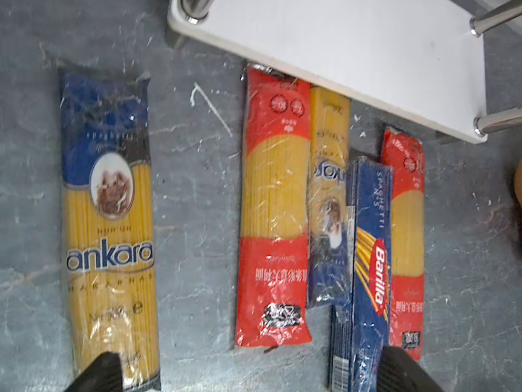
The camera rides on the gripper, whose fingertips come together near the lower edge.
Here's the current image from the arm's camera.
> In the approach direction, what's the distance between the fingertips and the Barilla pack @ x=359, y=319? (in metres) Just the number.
0.231
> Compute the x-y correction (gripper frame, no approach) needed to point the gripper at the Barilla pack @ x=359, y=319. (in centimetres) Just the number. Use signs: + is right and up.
(12.8, -23.9)
